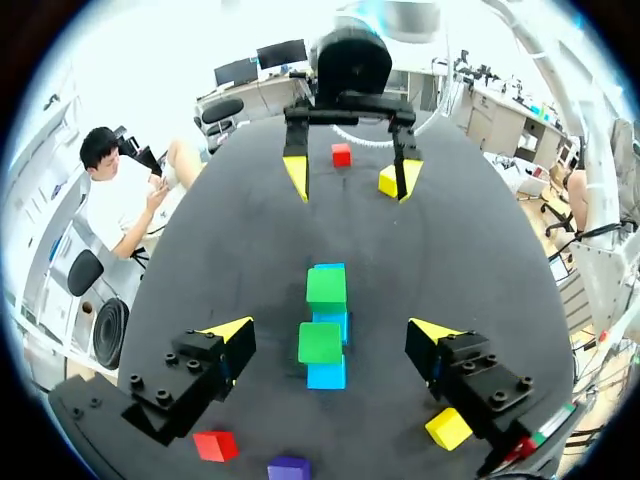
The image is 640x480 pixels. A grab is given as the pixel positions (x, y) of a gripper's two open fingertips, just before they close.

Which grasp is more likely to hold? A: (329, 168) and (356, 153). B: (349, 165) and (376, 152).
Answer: A

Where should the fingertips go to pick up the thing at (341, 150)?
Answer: [[328, 160], [355, 158]]

